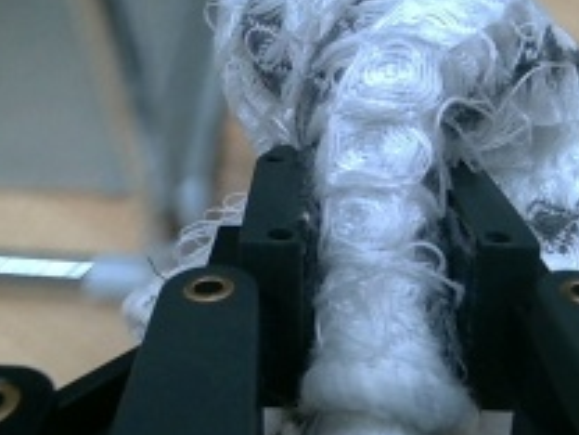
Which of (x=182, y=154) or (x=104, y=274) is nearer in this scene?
(x=104, y=274)

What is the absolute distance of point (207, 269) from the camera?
7.7 cm

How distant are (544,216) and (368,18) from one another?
1.88 inches

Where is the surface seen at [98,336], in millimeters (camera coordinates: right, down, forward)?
(-47, 29, 152)

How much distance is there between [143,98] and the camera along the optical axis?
202mm

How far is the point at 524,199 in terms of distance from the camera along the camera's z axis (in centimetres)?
11.1

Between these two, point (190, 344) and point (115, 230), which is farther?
point (115, 230)

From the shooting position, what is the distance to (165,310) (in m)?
0.07

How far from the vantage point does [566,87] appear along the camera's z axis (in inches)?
4.43

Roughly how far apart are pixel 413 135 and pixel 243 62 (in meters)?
0.04

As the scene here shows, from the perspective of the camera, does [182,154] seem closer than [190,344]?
No

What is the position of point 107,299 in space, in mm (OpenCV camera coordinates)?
(-46, 21, 158)

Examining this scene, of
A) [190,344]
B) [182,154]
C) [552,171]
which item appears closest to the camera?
[190,344]

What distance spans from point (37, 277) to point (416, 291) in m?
0.12

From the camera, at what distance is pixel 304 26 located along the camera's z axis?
10.0 centimetres

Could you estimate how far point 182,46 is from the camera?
0.715 ft

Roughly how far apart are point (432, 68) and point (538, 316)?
1.65 inches

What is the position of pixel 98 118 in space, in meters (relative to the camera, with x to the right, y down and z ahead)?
(-0.061, -0.032, 0.196)

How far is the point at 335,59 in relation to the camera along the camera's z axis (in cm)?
9.5

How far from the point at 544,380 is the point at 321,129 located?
0.05 meters

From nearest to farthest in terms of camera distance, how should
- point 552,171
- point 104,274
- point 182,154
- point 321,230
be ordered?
1. point 321,230
2. point 552,171
3. point 104,274
4. point 182,154

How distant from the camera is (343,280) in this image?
82 mm
